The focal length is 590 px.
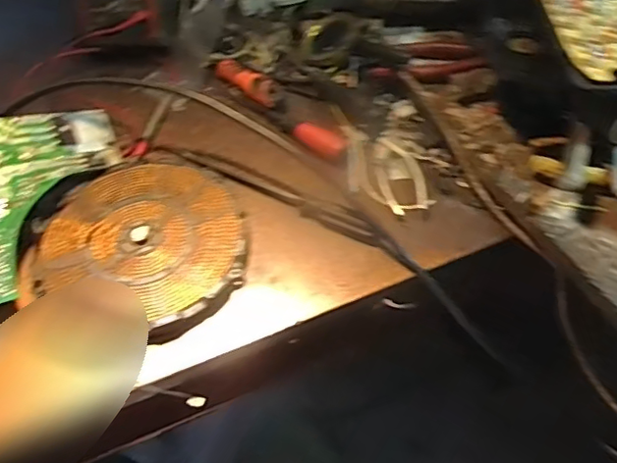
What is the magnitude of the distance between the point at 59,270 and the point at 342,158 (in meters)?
0.280

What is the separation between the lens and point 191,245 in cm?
52.0

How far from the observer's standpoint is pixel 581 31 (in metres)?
0.485

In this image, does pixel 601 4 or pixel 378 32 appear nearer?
pixel 601 4

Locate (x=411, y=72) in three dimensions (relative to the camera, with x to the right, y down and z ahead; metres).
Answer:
(0.104, -0.162, 0.595)

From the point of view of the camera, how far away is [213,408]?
27.15 inches

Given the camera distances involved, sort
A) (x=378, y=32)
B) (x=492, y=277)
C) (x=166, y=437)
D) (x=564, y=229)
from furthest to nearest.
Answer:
(x=166, y=437) > (x=492, y=277) > (x=378, y=32) > (x=564, y=229)

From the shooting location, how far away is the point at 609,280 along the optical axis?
460 mm

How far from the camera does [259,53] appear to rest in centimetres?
67.7

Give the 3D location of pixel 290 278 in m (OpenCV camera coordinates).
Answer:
(-0.016, 0.041, 0.514)

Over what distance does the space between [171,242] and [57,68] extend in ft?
0.977

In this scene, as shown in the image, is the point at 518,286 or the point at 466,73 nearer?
the point at 466,73

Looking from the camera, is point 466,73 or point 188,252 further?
point 466,73

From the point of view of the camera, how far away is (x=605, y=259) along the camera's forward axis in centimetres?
46.9

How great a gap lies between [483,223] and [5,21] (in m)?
0.767

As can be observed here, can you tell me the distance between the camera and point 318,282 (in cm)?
50.9

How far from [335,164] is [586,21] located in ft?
0.819

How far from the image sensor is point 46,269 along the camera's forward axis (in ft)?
1.641

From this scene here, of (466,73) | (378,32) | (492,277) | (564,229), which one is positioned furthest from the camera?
(492,277)

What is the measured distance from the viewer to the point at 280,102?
62.1cm

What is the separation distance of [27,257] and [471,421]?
873 mm

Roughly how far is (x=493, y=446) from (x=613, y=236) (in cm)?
73.6

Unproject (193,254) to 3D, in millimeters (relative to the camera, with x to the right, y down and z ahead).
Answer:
(-101, 20, 514)
